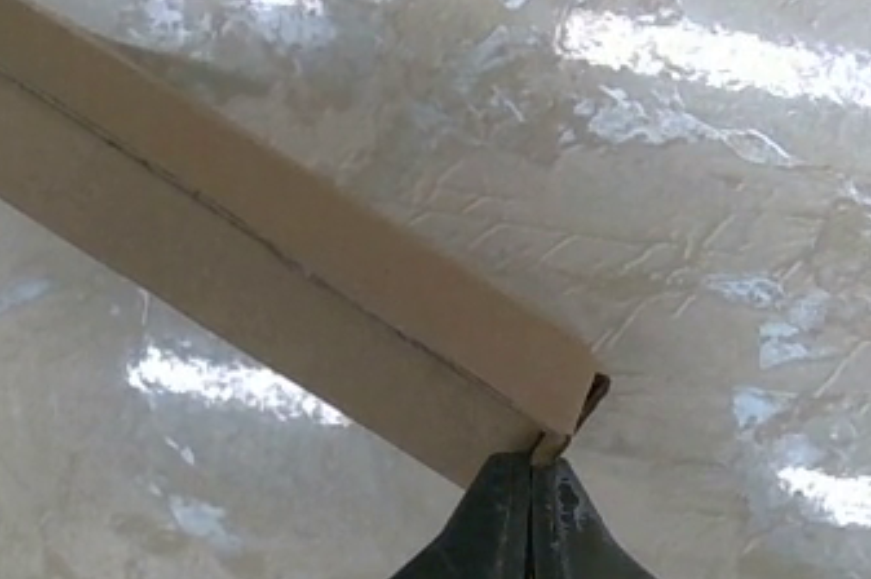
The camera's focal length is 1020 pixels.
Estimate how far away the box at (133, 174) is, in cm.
15.2
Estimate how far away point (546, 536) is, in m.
0.109
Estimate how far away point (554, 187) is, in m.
0.227
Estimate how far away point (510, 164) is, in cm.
22.7
